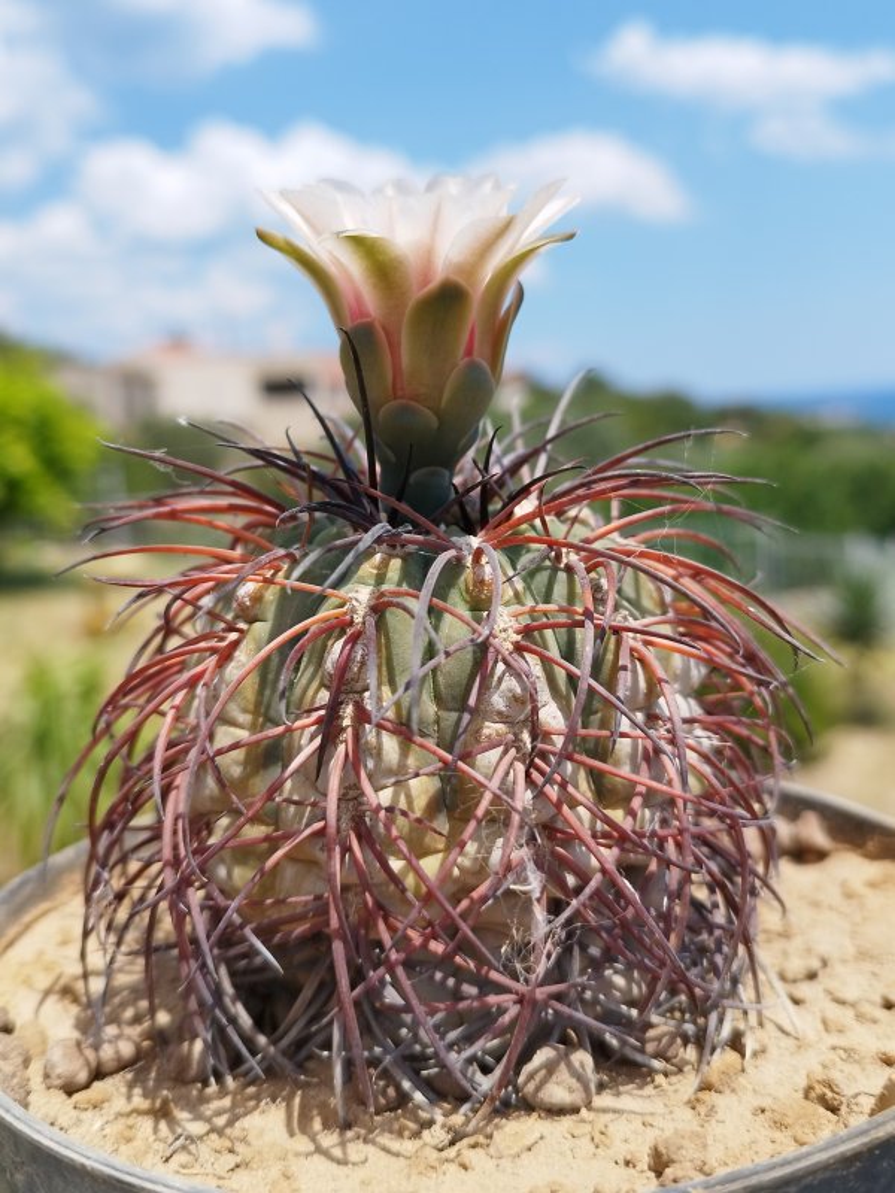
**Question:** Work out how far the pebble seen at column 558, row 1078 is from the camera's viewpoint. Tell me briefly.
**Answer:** About 27.4 cm.

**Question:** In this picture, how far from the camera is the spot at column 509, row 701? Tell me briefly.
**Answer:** The camera is 26.8 cm from the spot at column 509, row 701.

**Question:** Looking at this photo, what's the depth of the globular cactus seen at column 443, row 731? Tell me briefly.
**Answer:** I'd estimate 26.9 cm.

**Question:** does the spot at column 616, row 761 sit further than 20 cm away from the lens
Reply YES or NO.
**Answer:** YES

